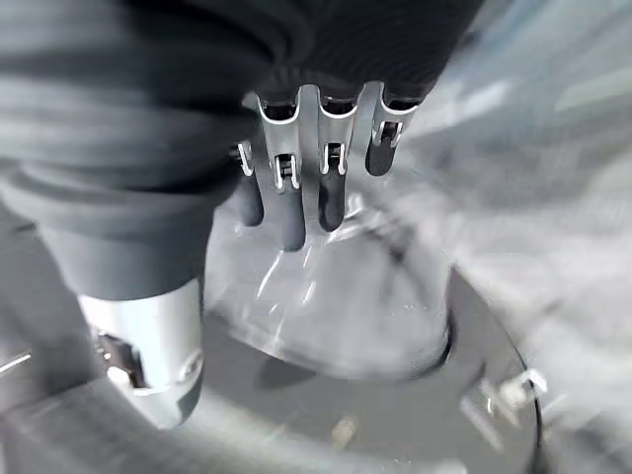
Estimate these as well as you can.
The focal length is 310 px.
Can you tell how far the spot at (608, 28) is from the camera?
Roughly 24.3 cm
What's the camera's distance to the spot at (260, 42)?
Roughly 6.1 cm
From the camera's viewpoint, is the spot at (182, 108) closer in than the spot at (115, 363)? True or false?
True
How far is the spot at (375, 152) from me, looking through this camera?
Roughly 16.0 cm
What's the depth of the spot at (191, 255) in this frame?
Roughly 6.9 cm
Give me the range from the camera to the spot at (100, 331).
Roughly 7.1 cm
